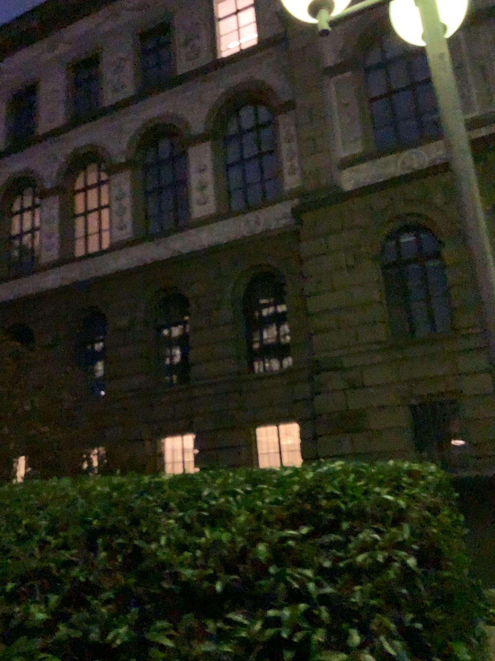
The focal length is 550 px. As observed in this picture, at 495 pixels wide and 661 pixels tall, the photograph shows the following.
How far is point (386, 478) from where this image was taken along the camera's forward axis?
7.52ft

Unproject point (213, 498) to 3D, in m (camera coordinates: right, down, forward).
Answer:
(-0.13, 0.70, 2.21)

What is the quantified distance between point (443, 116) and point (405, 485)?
1864 millimetres

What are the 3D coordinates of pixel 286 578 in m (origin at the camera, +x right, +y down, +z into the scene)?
(0.11, 0.72, 1.56)

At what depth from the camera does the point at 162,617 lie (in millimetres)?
1648

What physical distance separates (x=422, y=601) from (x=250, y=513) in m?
0.65

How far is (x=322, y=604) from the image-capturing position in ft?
5.04

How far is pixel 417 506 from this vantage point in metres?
1.98

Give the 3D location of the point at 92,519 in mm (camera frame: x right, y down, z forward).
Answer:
(-606, 770, 2184)

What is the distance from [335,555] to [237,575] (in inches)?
12.4

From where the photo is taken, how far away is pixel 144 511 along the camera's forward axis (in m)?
2.17

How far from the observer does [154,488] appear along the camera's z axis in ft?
8.05

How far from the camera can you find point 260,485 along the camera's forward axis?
2.27 meters

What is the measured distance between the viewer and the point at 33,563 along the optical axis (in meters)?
1.93

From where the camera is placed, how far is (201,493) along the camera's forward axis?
229 centimetres
